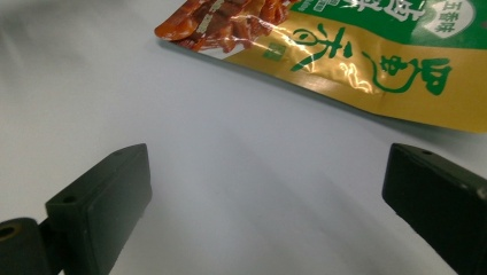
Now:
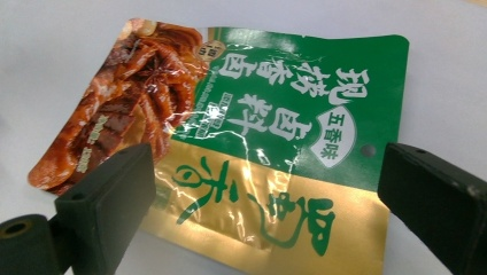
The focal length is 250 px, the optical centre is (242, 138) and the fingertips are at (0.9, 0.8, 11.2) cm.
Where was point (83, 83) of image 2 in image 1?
out of view
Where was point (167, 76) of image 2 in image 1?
out of view
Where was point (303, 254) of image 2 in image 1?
[417, 95]
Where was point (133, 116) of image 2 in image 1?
out of view
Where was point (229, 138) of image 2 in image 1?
[345, 12]
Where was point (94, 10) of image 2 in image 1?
out of view
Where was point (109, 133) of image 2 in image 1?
[230, 5]
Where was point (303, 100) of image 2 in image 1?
out of view
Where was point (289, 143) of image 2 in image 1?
[402, 23]
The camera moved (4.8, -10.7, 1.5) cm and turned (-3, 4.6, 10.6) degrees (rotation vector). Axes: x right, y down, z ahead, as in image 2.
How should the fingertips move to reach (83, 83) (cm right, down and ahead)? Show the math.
Same point in image 1: out of view, so can't triangulate
Estimated depth: about 21.2 cm
Right of the camera = (x - centre x) * depth / focal length = (83 - 242) * 21.2 / 250 = -13.5 cm
Down from the camera = (y - centre y) * depth / focal length = (83 - 138) * 21.2 / 250 = -4.7 cm
Offset = (right, down, depth) - fingertips = (-13.5, -4.7, 21.2) - (0.9, 0.8, 11.2) = (-14.4, -5.5, 10.0) cm
Is that point where the fingertips would close? no
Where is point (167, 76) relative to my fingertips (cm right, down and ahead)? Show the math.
Same point in image 1: out of view, so can't triangulate
Estimated depth: about 18.6 cm
Right of the camera = (x - centre x) * depth / focal length = (167 - 242) * 18.6 / 250 = -5.6 cm
Down from the camera = (y - centre y) * depth / focal length = (76 - 138) * 18.6 / 250 = -4.6 cm
Offset = (right, down, depth) - fingertips = (-5.6, -4.6, 18.6) - (0.9, 0.8, 11.2) = (-6.5, -5.4, 7.4) cm
Is that point where the fingertips would close? no
